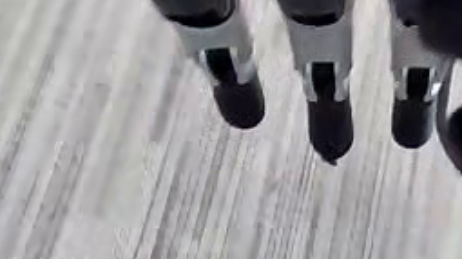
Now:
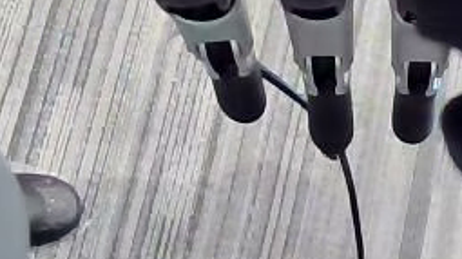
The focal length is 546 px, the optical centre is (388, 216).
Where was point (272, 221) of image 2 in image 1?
out of view
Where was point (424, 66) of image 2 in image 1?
on the gripper
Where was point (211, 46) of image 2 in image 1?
on the gripper
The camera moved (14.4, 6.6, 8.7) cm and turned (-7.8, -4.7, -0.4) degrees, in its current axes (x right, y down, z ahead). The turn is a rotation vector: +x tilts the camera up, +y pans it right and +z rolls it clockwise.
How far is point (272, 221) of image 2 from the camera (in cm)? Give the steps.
Same point in image 1: out of view, so can't triangulate
Depth ~ 63.5 cm
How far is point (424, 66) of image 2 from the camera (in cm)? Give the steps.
Same point in image 1: it moves with the camera, so can't triangulate
Depth ~ 14.8 cm
